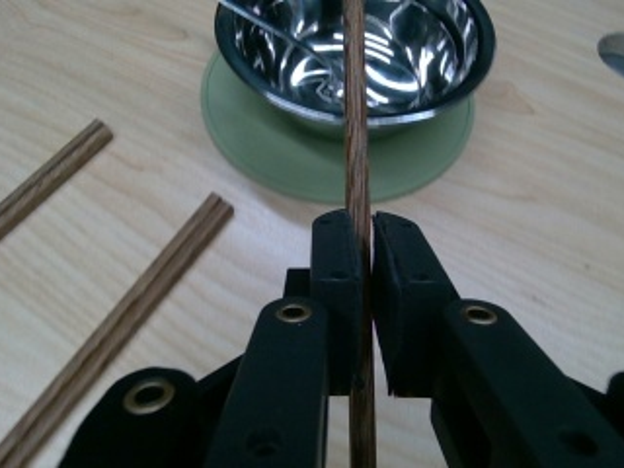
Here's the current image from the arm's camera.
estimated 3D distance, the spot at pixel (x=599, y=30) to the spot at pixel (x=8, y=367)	403 millimetres
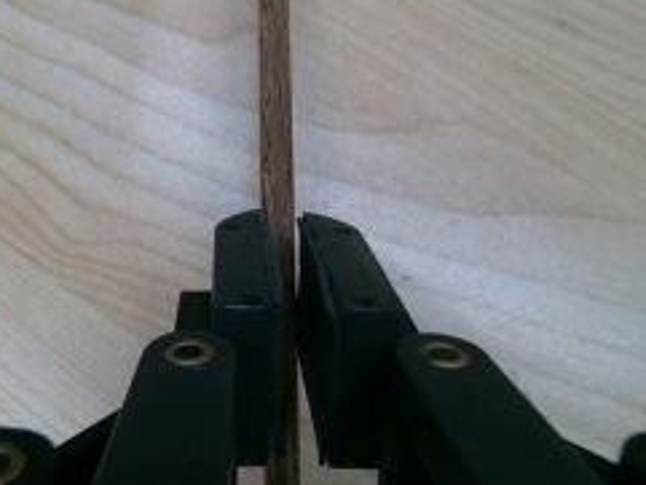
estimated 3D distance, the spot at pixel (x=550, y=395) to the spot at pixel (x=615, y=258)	37 millimetres
